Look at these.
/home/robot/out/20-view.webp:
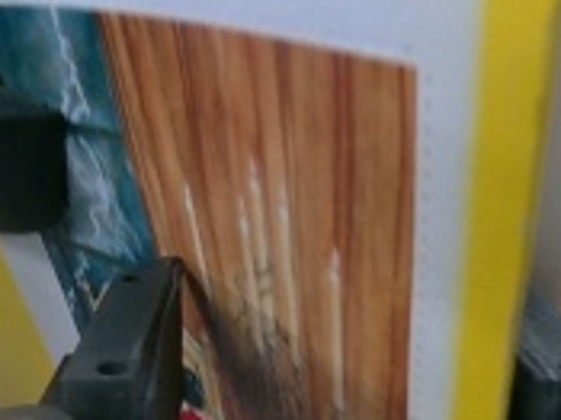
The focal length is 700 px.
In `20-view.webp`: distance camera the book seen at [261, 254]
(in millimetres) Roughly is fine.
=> 94
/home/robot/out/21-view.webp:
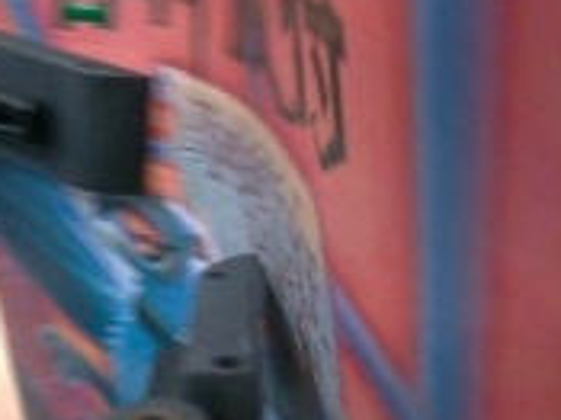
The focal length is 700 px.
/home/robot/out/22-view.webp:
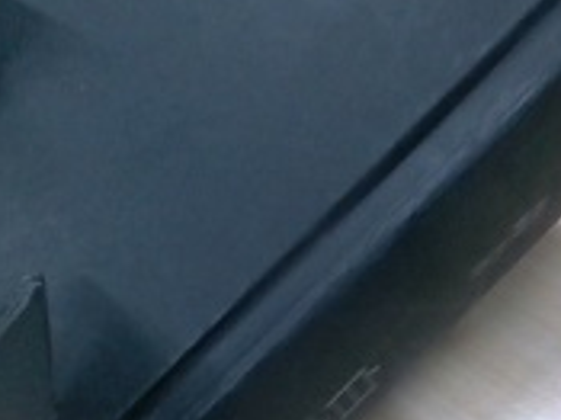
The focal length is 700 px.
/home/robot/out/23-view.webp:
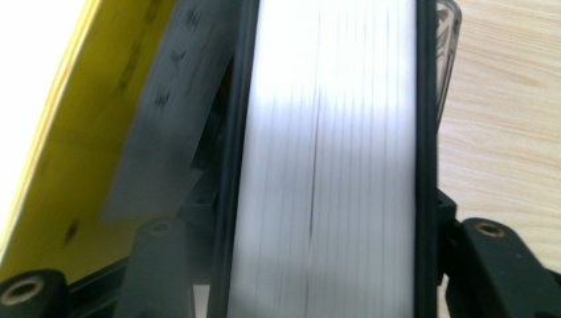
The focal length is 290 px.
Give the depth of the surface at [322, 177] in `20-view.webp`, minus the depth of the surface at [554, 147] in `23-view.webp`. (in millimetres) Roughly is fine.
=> -168
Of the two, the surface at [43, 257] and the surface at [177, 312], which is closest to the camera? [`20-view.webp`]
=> surface at [177, 312]
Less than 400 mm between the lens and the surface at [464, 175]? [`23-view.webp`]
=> yes
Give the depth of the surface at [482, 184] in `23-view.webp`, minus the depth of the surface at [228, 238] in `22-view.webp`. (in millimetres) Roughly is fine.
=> 146
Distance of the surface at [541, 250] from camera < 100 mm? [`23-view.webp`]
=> no
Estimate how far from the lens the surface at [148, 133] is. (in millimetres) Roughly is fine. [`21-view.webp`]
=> 126
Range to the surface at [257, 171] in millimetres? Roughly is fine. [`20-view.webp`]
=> 87
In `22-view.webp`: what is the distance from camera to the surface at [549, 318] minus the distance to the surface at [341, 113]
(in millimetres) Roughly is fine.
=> 47
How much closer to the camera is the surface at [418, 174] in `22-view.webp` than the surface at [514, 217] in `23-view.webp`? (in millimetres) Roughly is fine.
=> 143
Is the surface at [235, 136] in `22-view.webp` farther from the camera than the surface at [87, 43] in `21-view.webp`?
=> no
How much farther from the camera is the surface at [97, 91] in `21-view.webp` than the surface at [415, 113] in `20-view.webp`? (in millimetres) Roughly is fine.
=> 50
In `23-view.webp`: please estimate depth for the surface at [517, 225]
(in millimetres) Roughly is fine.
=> 245
